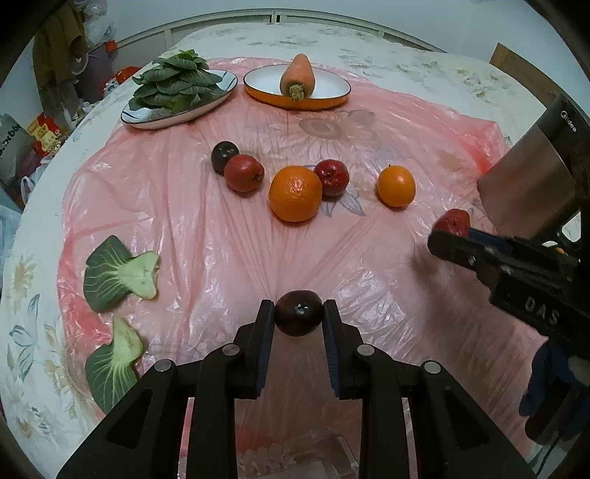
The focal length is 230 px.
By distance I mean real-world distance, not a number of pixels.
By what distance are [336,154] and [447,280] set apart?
0.549 feet

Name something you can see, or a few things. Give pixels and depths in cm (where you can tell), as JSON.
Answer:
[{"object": "carrot", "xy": [297, 75], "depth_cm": 23.6}, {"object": "dark plum", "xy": [299, 307], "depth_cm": 10.9}, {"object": "metal appliance", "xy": [531, 177]}, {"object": "orange dish", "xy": [266, 90], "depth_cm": 27.3}, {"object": "pink plastic sheet", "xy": [207, 235], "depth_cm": 16.1}]

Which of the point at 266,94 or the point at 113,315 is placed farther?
the point at 266,94

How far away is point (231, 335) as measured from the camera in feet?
0.440

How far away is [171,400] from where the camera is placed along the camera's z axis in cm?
5.1

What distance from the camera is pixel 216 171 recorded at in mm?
189

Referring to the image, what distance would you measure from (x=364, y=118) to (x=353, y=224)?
18.7 cm

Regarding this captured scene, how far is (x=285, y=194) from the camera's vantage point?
0.161 m

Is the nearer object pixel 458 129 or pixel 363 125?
pixel 363 125

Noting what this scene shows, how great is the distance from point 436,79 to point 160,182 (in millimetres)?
898

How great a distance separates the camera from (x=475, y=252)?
10.2cm

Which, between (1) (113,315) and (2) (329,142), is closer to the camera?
(1) (113,315)

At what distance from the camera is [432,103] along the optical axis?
348mm

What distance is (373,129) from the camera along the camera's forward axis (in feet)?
0.844

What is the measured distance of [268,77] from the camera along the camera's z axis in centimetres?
30.1

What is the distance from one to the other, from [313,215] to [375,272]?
6.7cm

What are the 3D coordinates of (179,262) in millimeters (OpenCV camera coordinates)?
(-85, 10, 149)

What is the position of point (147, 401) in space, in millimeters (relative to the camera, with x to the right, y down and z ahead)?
(-47, 48, 47)
